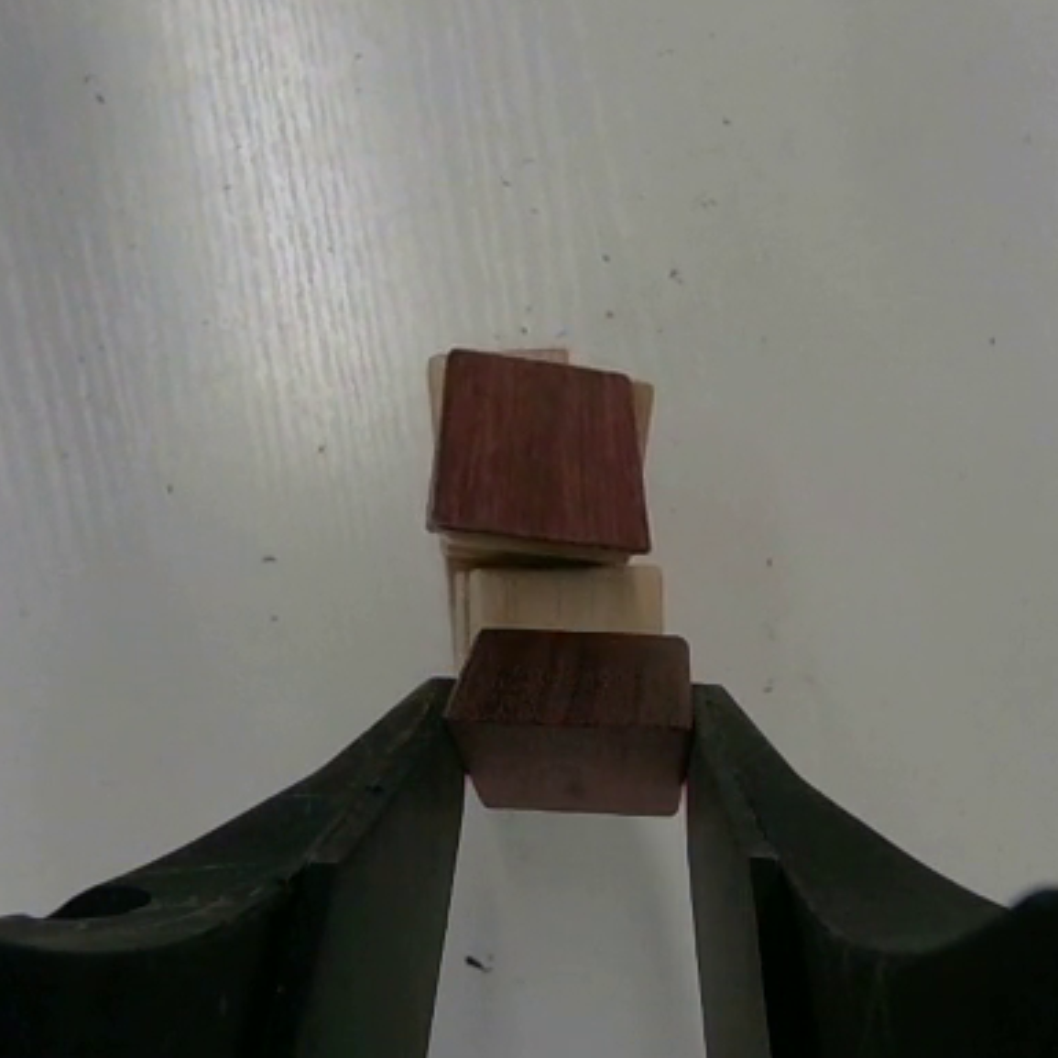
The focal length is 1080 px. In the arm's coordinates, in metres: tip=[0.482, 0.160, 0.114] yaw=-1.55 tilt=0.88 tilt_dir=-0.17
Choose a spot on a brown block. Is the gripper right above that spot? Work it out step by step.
Brown block: pixel (570, 721)
Spot straight below the gripper: (572, 707)
Offset right in the picture ≈ -0.003 m
Offset up in the picture ≈ 0.000 m
Picture right, in the arm's axes = (cos(yaw), sin(yaw)) = (cos(-1.55), sin(-1.55)) = (0.021, -1.000)
Picture up, in the arm's axes = (-sin(yaw), cos(yaw)) = (1.000, 0.021)
Move = offset right × picture right + offset up × picture up = -0.003 × (0.021, -1.000) + 0.000 × (1.000, 0.021) = (0.000, 0.003) m
Goal = tip + move = (0.482, 0.160) + (0.000, 0.003) = (0.482, 0.163) m
Length of the move = √(0.000² + 0.003²) = 0.003 m
Lined up (within 0.02 m)? 0.003 < 0.02, so yes
